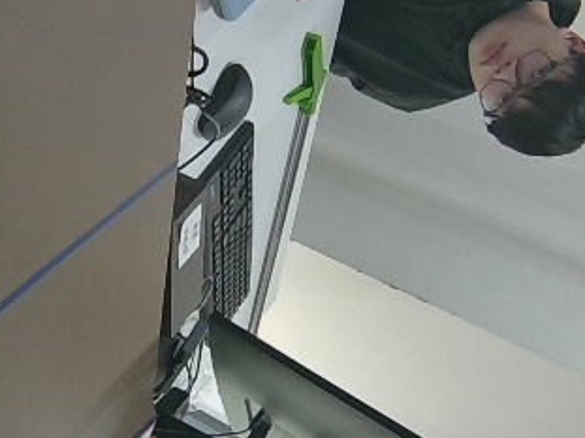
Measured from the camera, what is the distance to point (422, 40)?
156.9 centimetres

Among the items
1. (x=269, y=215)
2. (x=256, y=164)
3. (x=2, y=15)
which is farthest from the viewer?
(x=269, y=215)

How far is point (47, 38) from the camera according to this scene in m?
0.576

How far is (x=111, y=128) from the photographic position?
707 millimetres

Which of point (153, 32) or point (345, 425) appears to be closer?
point (153, 32)

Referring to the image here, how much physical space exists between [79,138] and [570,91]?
970 mm

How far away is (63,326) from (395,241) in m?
1.908

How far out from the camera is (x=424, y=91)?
5.437 ft

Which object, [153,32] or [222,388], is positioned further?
[222,388]

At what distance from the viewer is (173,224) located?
101.1 cm

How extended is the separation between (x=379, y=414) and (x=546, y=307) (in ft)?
5.296

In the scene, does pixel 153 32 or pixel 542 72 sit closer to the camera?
pixel 153 32

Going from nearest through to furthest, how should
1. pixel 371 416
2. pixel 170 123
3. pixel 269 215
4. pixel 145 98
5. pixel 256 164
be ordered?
pixel 145 98 < pixel 170 123 < pixel 371 416 < pixel 256 164 < pixel 269 215

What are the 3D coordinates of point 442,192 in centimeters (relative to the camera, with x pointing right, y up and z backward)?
(44.3, 7.7, -267.9)

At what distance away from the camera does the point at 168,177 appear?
848 millimetres

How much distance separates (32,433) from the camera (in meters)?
0.802

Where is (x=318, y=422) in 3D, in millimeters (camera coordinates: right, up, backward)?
(33, -259, -1115)

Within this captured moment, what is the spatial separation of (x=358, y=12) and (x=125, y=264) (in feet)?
2.918

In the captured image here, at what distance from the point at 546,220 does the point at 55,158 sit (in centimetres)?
221.2

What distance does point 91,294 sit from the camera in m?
0.796

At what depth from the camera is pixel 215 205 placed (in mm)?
1257

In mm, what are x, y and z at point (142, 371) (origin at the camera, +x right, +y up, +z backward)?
(-175, -179, -1005)

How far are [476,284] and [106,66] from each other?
79.37 inches
